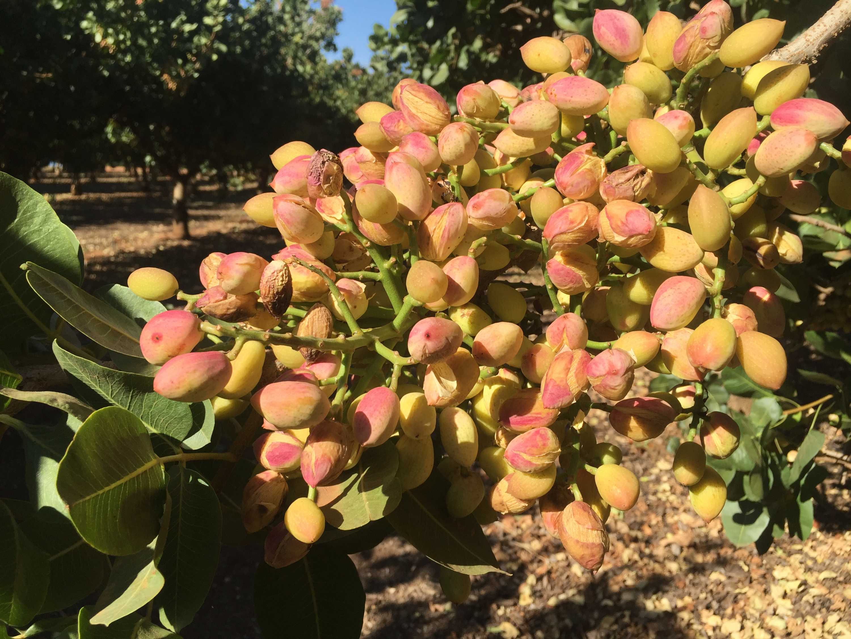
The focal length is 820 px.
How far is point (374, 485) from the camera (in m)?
0.269
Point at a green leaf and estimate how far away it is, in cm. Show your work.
Position in the image: (189, 547)
Opposite edges: (179, 630), (196, 472)
Span in the image = √((196 - 179)² + (630 - 472)²) = 159 px
Real span ≈ 5.4 cm
Distance = focal length × real span / span in the image = 820 × 5.4 / 159 = 27.8 cm
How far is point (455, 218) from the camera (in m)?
0.270
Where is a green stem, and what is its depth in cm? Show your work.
Position in the image: (304, 340)
Opposite edges: (202, 330), (397, 335)
Span in the image = √((397 - 202)² + (335 - 330)²) = 195 px
Real span ≈ 6.1 cm
Distance = focal length × real span / span in the image = 820 × 6.1 / 195 = 25.7 cm
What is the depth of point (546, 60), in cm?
32.8
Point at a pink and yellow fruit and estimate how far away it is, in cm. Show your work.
Position in the image: (291, 405)
Opposite edges: (251, 400), (330, 407)
Span in the image = √((330 - 251)² + (407 - 400)²) = 79 px
Real span ≈ 2.3 cm
Distance = focal length × real span / span in the image = 820 × 2.3 / 79 = 23.9 cm
